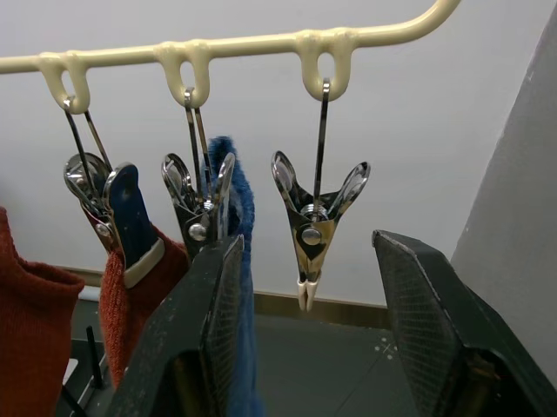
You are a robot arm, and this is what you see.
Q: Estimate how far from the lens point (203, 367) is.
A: 2.5 inches
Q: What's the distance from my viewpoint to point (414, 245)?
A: 3.3 inches
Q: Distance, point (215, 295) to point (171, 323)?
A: 0.4 inches
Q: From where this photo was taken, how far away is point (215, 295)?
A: 2.8 inches
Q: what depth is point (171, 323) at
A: 2.6 inches
